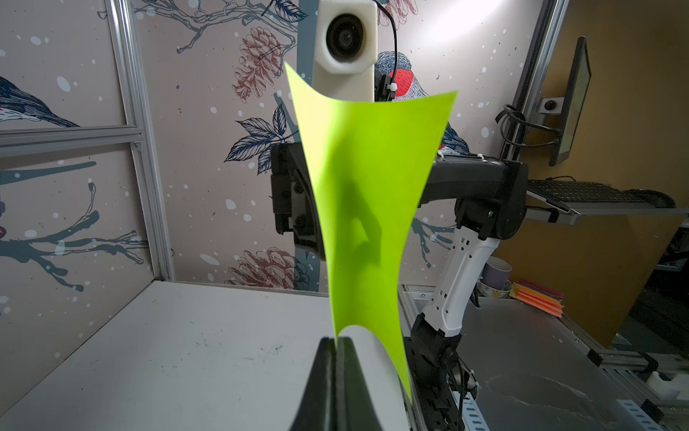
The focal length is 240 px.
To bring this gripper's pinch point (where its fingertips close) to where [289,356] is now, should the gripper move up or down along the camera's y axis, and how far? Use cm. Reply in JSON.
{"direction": "down", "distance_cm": 26.3}

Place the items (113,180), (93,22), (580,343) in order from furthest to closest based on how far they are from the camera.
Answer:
(580,343) → (113,180) → (93,22)

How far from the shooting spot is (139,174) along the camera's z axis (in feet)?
2.208

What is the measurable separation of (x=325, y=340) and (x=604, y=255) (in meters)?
1.214

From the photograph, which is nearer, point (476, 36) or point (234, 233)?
point (476, 36)

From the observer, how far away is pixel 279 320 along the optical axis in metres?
0.650

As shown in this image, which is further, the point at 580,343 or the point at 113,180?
the point at 580,343

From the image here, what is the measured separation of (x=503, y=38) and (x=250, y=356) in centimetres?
94.3

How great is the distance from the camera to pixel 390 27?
1.954 ft

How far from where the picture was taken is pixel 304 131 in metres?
0.090

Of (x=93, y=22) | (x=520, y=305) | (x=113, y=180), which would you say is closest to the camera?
(x=93, y=22)

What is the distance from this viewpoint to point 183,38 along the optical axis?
1.948 ft

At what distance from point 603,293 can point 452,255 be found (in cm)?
91.9

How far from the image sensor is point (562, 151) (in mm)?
557

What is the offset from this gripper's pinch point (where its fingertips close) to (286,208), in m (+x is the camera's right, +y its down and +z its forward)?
(-0.039, -0.052, 0.080)

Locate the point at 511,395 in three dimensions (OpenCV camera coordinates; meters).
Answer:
(0.369, 0.375, 0.521)

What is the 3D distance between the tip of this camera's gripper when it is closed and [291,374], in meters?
0.517

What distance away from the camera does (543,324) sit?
2.379ft

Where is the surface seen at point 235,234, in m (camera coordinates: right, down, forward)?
(-0.334, 0.072, 0.769)

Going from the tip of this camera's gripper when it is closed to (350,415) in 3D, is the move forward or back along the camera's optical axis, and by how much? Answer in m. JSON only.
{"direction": "back", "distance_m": 0.035}

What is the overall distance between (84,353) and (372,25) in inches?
30.68

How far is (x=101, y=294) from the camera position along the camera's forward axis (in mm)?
615

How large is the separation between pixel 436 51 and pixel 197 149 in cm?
68.5

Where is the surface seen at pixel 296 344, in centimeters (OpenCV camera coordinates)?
(-10.5, 30.4, 58.7)

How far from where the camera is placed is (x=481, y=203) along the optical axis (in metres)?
0.412

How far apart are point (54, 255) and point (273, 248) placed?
1.570ft

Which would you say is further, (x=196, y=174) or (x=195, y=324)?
(x=196, y=174)
